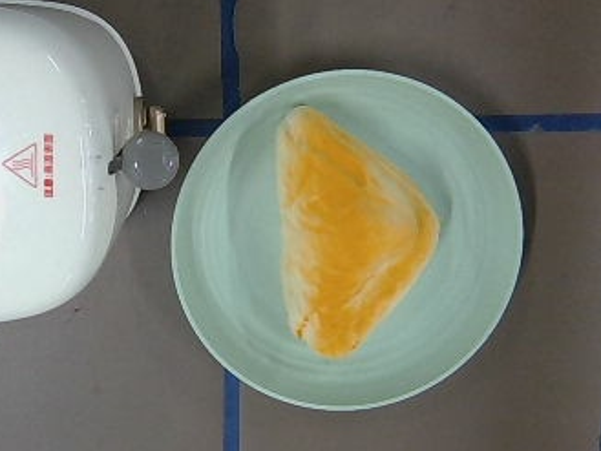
Distance of the point at (410, 66) from camera < 30 inches? -> yes
What's the camera's distance to the point at (475, 207) (inches)? Tell me briefly. -> Roughly 19.5 inches from the viewpoint.
Not the pixel distance, the real one: how far is the point at (475, 207) from the point at (249, 420) (inches)? Tell me briefly. -> About 7.5 inches, straight-line.
How far does the point at (329, 287) sit from the point at (421, 88) (inches)? Answer in a sentence. -> It's about 4.7 inches.
